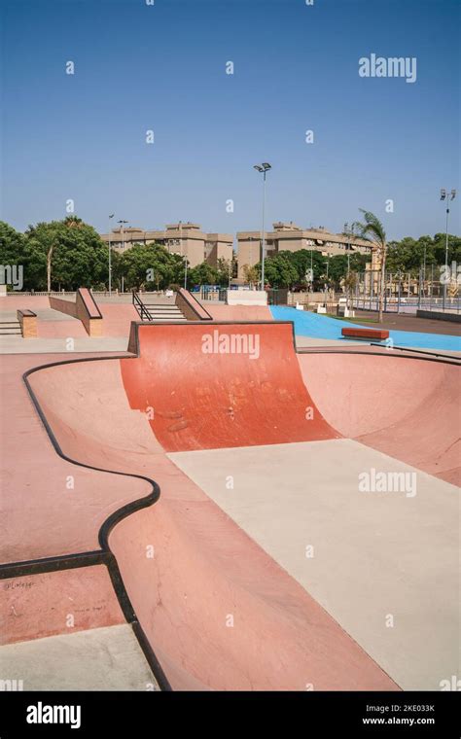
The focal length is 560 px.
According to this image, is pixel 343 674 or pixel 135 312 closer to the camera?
pixel 343 674

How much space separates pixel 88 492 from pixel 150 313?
19.0 metres

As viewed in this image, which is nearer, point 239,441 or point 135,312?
point 239,441

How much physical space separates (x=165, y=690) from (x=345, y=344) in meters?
17.2

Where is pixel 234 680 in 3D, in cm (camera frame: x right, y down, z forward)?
(3, 222, 398)

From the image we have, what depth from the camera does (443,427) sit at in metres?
11.4

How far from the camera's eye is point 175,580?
4848mm

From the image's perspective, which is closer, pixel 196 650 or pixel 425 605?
pixel 196 650

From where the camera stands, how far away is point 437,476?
1003 cm

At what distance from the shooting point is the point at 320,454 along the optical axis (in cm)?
1116

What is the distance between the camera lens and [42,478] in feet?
19.2

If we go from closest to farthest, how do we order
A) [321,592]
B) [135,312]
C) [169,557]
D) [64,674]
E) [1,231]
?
[64,674]
[169,557]
[321,592]
[135,312]
[1,231]

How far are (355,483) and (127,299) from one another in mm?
29295

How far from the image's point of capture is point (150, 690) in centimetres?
310

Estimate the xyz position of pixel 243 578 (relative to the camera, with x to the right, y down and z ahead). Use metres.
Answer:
(0.15, 2.35, 6.30)

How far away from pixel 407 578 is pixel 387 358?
8.72m

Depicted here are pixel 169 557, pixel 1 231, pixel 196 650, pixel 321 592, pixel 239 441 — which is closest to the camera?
pixel 196 650

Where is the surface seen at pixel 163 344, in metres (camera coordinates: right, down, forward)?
(-1.61, -0.60, 13.45)

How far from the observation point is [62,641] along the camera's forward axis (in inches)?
139

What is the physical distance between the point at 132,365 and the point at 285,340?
404 cm

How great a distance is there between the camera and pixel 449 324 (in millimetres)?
33812

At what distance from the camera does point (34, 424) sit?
8094 millimetres

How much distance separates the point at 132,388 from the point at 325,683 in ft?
28.7
